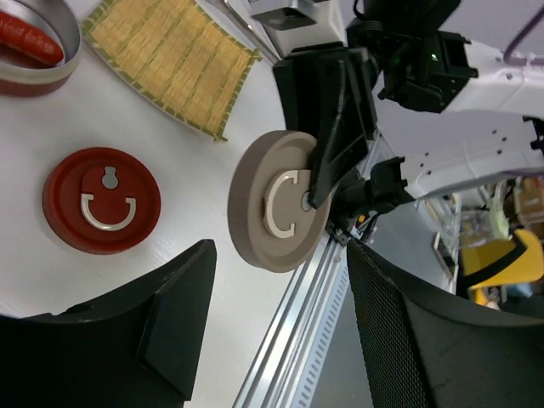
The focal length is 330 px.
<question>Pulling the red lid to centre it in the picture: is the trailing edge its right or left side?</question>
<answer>left</answer>
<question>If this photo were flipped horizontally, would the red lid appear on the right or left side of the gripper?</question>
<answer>right</answer>
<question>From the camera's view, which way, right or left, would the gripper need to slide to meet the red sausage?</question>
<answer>left</answer>
